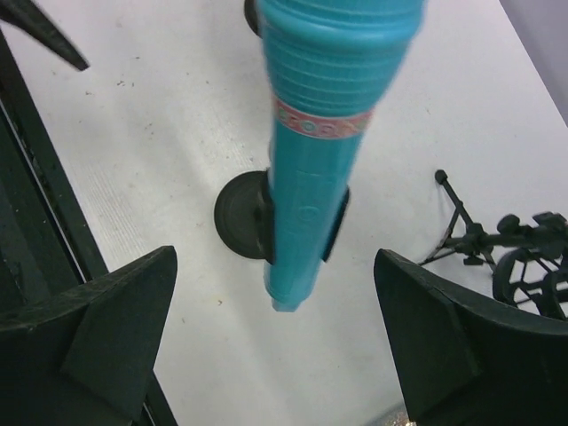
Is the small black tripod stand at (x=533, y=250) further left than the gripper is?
no
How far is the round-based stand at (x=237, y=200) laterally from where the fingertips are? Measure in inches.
2.2 to the left
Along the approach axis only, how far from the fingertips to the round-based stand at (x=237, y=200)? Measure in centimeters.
22.1
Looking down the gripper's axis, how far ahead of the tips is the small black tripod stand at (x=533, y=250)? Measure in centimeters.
7.2
